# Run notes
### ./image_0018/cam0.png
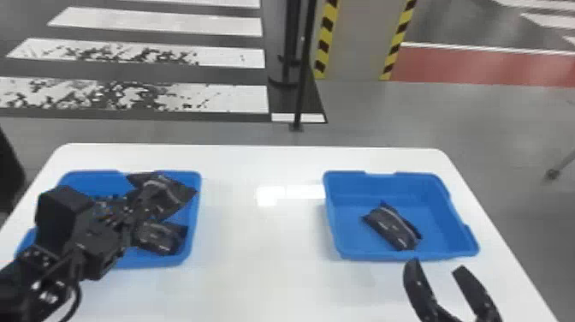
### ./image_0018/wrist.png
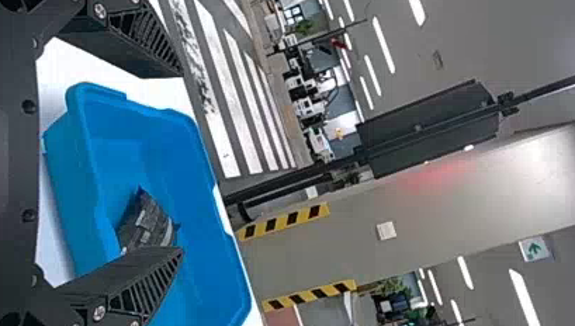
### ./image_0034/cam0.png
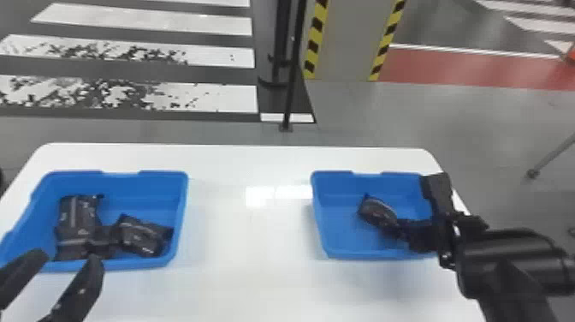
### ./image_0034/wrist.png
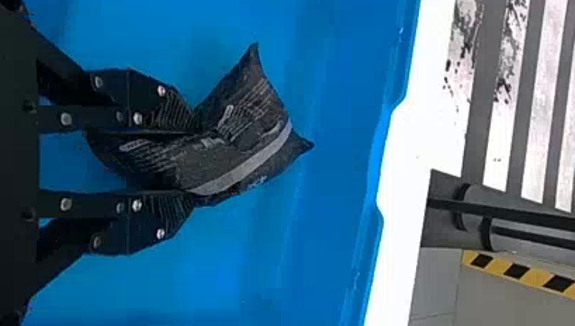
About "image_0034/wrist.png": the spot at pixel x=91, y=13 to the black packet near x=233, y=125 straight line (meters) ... 0.1
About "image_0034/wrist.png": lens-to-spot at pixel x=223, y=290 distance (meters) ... 0.2
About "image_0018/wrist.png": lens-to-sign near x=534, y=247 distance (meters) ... 2.9
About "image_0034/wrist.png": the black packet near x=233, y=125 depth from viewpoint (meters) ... 0.2
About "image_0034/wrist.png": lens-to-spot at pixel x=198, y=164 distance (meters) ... 0.2
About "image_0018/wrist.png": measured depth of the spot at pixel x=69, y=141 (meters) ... 0.3
